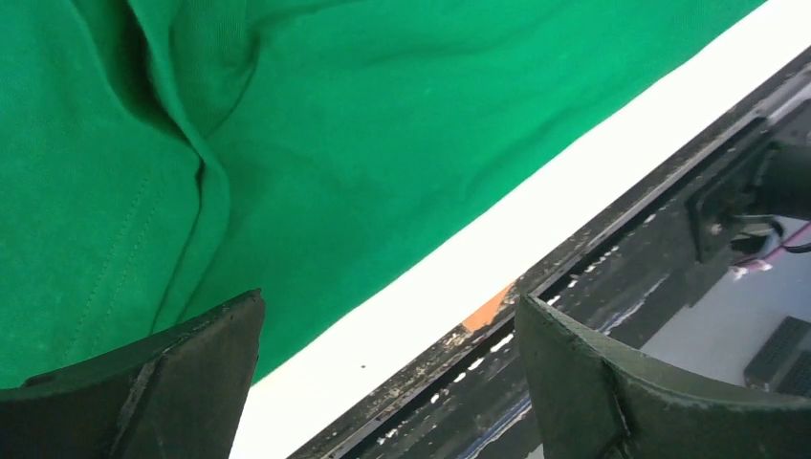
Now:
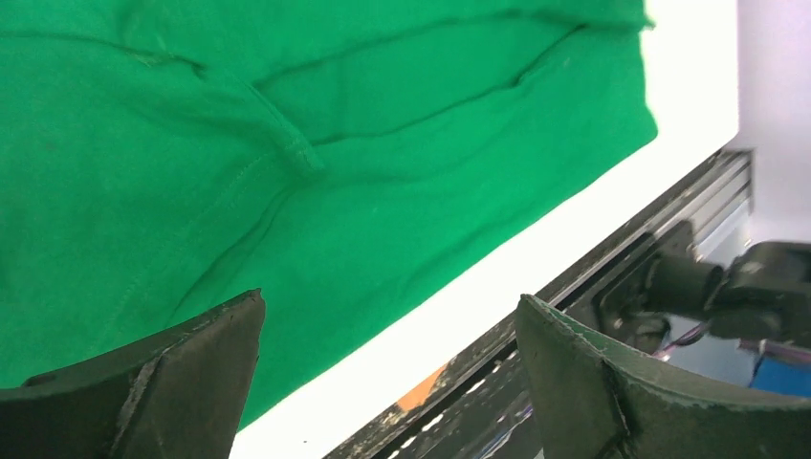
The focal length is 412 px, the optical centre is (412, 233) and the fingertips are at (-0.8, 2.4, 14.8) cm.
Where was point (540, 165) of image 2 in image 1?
[635, 29]
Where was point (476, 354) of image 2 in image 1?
[549, 267]
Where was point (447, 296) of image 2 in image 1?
[515, 202]
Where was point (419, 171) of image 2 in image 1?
[480, 38]
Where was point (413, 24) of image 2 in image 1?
out of view
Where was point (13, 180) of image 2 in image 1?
out of view
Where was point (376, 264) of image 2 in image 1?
[432, 161]
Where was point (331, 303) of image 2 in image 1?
[380, 211]
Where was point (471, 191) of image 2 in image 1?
[546, 65]
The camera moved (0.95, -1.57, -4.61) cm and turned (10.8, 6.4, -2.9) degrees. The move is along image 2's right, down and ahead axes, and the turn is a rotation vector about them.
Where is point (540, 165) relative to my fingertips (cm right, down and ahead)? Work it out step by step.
Same point in image 1: (635, 29)
Lens distortion: small
Without the rotation = (635, 29) rotated by (-10.8, -6.4, 2.9) degrees = (573, 135)
Parallax in x = 573 − 540 = 33 px
Pixels from centre = 573 − 412 = 161 px
Depth = (focal length × move right − pixels from centre × move ahead) ÷ parallax = (412 × 0.95 − 161 × (-4.61)) ÷ 33 = (391.4 − (-742.21)) ÷ 33 = 1133.61 ÷ 33 = 34.4 cm
Right of the camera = (x − centre x) × depth ÷ focal length = (540 − 412) × 34.4 ÷ 412 = 10.7 cm
Down from the camera = (y − centre y) × depth ÷ focal length = (165 − 233) × 34.4 ÷ 412 = -5.7 cm
Offset = (right, down, depth) − fingertips = (10.7, -5.7, 34.4) − (-0.8, 2.4, 14.8) = (11.5, -8.1, 19.6) cm
Between the fingers? no
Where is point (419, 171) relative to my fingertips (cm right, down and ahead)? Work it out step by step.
Same point in image 1: (480, 38)
Lens distortion: small
Without the rotation = (480, 38) rotated by (-10.8, -6.4, 2.9) degrees = (438, 130)
Parallax in y = 130 − 171 = -41 px
Pixels from centre = 130 − 233 = -103 px
Depth = (focal length × move down − pixels from centre × move ahead) ÷ parallax = (412 × (-1.57) − (-103) × (-4.61)) ÷ (-41) = (-646.84 − 474.83) ÷ (-41) = -1121.67 ÷ (-41) = 27.4 cm
Right of the camera = (x − centre x) × depth ÷ focal length = (419 − 412) × 27.4 ÷ 412 = 0.5 cm
Down from the camera = (y − centre y) × depth ÷ focal length = (171 − 233) × 27.4 ÷ 412 = -4.1 cm
Offset = (right, down, depth) − fingertips = (0.5, -4.1, 27.4) − (-0.8, 2.4, 14.8) = (1.3, -6.5, 12.6) cm
Between the fingers? no
